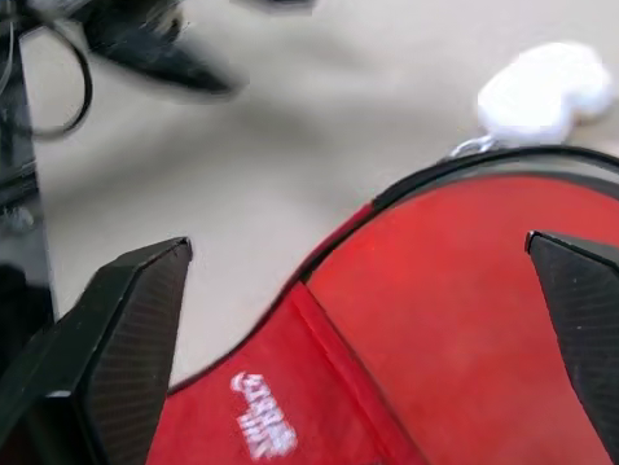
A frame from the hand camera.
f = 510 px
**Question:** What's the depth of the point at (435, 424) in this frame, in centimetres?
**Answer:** approx. 18.5 cm

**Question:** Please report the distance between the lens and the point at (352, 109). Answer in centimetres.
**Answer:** approx. 33.0 cm

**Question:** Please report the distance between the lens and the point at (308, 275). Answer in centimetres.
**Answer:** approx. 23.3 cm

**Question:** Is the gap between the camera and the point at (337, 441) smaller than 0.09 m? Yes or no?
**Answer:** no

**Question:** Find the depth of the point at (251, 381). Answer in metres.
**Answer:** approx. 0.206 m

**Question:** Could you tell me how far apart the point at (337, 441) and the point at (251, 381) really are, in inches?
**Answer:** approx. 1.6 in

